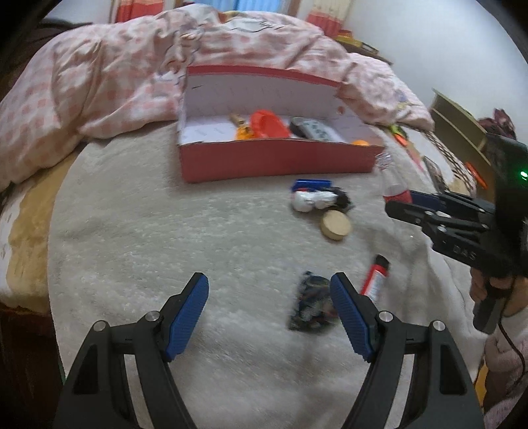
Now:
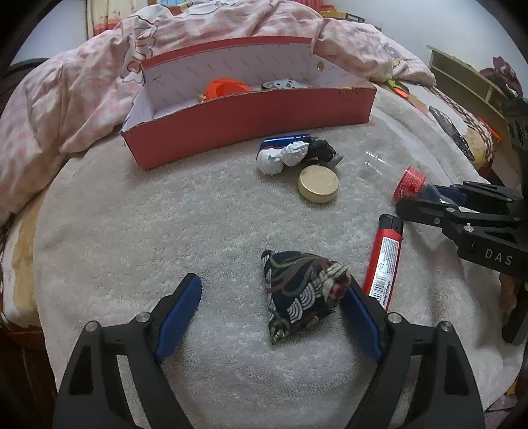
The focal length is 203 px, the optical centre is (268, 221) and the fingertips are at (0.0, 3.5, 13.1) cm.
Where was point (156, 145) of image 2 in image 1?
[207, 165]
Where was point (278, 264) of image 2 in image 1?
[310, 283]
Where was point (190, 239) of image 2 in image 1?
[240, 255]
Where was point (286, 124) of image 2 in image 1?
[313, 168]
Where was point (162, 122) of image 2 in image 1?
[217, 147]
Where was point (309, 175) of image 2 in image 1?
[331, 218]
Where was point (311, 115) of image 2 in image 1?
[333, 164]
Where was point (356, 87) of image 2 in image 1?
[371, 144]
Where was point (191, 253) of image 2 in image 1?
[242, 267]
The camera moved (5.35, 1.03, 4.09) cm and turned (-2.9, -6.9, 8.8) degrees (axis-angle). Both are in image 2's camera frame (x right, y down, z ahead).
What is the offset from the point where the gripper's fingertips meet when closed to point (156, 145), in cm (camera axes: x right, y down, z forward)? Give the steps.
Match in image 1: (207, 165)
Lens distortion: too large to triangulate
Depth by eye ≈ 15.2 cm
Right of the camera ≈ -10.0 cm
Down from the camera ≈ -6.8 cm
From the fingertips = (right, down, depth) - fingertips = (-10.0, -6.8, 15.2) - (0.0, 3.5, 13.1) = (-10.0, -10.3, 2.1) cm
Between the fingers? no
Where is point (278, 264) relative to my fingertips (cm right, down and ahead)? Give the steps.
Match in image 1: (310, 283)
Lens distortion: too large to triangulate
Depth by eye ≈ 10.0 cm
Right of the camera = (x - centre x) * depth / focal length = (278 - 268) * 10.0 / 203 = 0.5 cm
Down from the camera = (y - centre y) * depth / focal length = (264 - 221) * 10.0 / 203 = 2.1 cm
From the fingertips = (right, down, depth) - fingertips = (0.5, 2.1, 10.0) - (0.0, 3.5, 13.1) = (0.5, -1.4, -3.1) cm
Between the fingers? no
